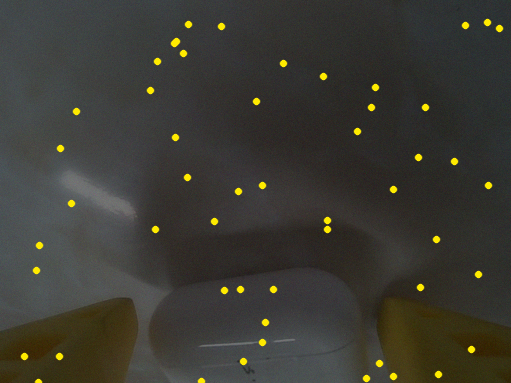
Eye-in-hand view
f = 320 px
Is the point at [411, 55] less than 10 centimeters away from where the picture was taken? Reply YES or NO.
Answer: YES
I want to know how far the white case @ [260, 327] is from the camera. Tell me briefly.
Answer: Around 7.7 centimeters.
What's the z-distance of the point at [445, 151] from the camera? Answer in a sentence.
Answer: Its depth is about 7.3 centimeters.
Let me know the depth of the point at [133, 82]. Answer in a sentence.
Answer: It's about 7.6 centimeters away.
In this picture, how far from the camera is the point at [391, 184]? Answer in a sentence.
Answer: The camera is 7.8 centimeters from the point at [391, 184].
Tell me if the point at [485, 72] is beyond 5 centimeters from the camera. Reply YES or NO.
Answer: YES
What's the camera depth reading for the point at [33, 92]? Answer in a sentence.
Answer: It's 8.0 centimeters away.
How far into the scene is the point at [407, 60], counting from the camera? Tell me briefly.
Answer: 6.6 centimeters.
